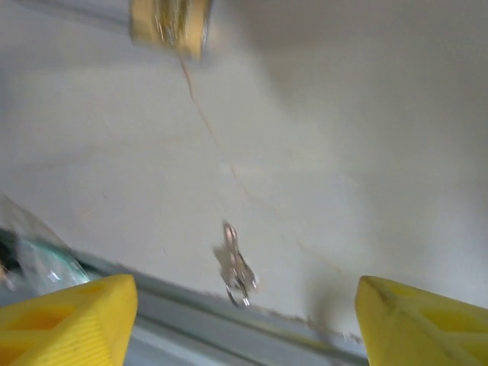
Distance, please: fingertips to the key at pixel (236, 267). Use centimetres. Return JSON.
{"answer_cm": 6.0}
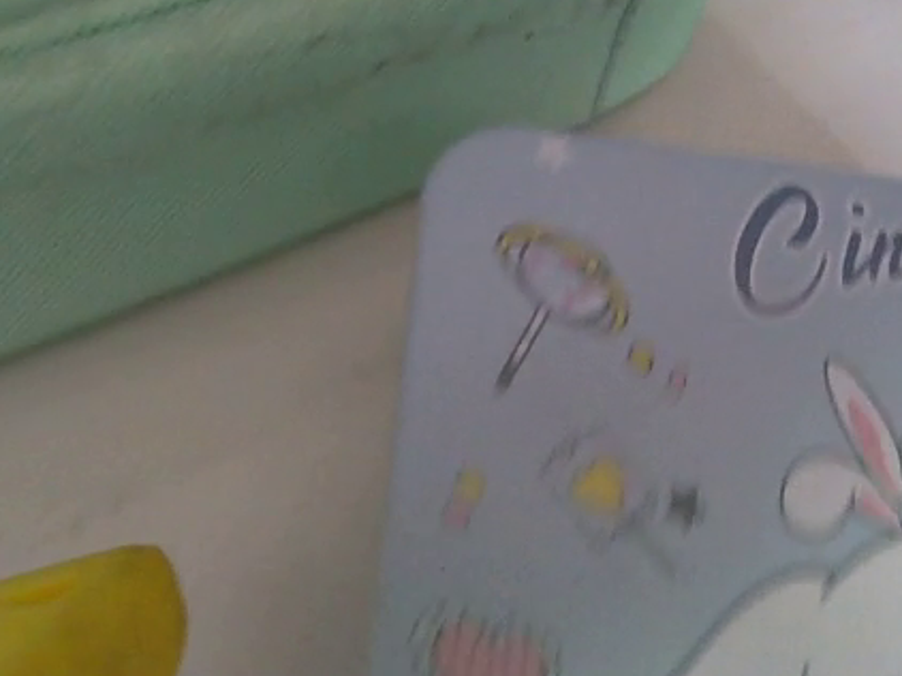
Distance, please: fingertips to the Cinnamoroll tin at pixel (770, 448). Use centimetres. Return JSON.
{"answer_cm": 4.1}
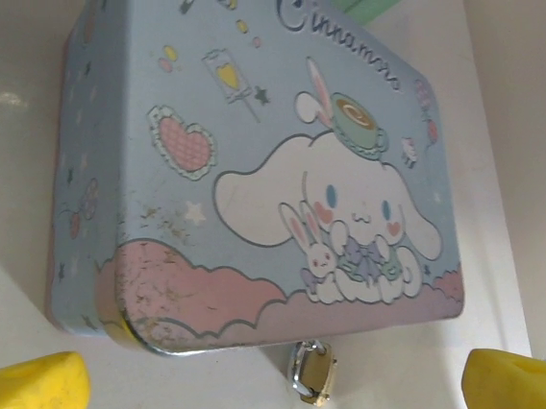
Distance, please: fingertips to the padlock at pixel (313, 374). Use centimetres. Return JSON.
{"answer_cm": 10.4}
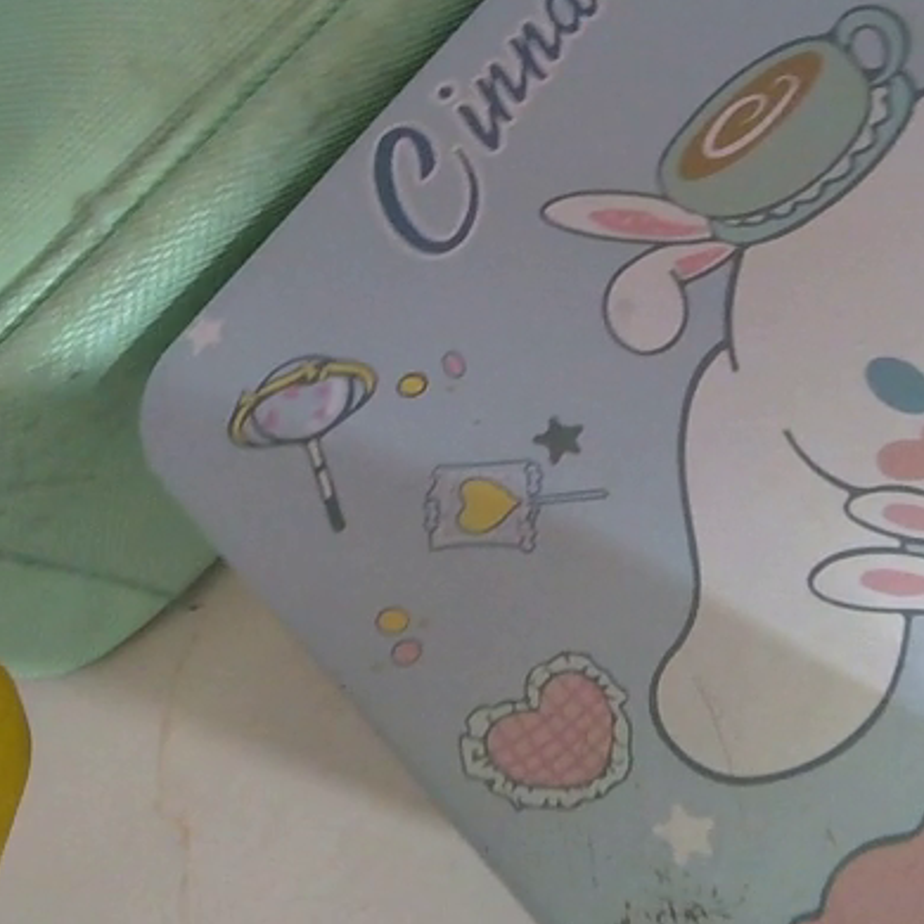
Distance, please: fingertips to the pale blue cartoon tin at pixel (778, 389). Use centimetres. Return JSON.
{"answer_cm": 4.9}
